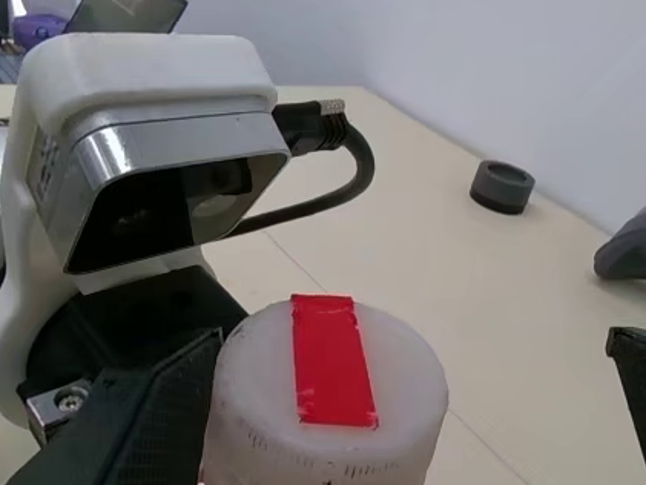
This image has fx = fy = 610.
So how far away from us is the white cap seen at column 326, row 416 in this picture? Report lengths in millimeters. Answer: 92 mm
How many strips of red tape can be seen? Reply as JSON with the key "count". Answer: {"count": 1}
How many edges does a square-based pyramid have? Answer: A square-based pyramid has eight edges.
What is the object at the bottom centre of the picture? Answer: It is a white, rounded cylinder with a strip of red tape on top.
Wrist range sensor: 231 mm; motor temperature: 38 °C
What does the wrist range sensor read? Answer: 231 mm
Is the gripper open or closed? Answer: The gripper is open, with its black fingers far apart.
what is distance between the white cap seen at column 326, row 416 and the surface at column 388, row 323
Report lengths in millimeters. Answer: 28 mm
